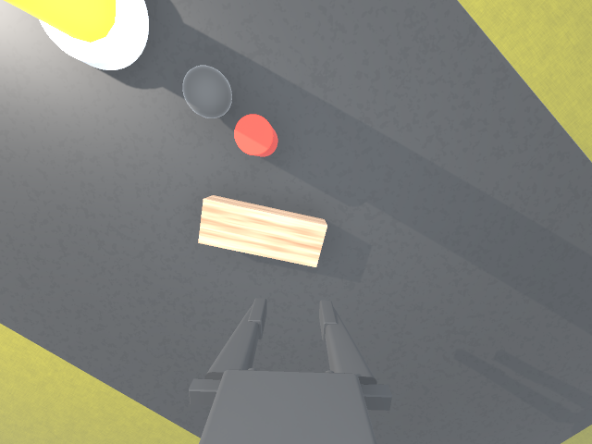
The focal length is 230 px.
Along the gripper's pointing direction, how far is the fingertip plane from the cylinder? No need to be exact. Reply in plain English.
The approach-axis offset between the TCP and the cylinder is 59 millimeters.

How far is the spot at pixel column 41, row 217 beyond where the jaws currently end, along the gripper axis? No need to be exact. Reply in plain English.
The remaining forward travel before the fingers are even with the spot at pixel column 41, row 217 is 108 millimeters.

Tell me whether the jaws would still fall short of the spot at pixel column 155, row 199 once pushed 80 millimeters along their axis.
Yes

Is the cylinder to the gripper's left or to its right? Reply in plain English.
Horizontally, the cylinder is offset from the gripper to the left.

